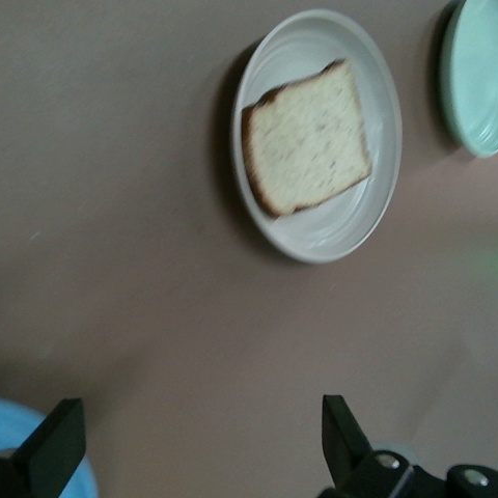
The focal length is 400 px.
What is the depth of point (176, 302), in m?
0.301
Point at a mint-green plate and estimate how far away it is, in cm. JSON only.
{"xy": [485, 49], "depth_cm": 52.1}
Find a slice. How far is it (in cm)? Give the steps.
Location: (305, 153)
Opposite edges: (282, 86), (331, 196)
Size in pixels = √((331 − 282)² + (196 − 86)²) = 120 px
Physical size ≈ 10.4 cm
Depth = focal length × physical size ÷ size in pixels = 400 × 10.4 ÷ 120 = 34.7 cm
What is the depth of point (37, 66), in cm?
22.9
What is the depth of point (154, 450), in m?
0.304
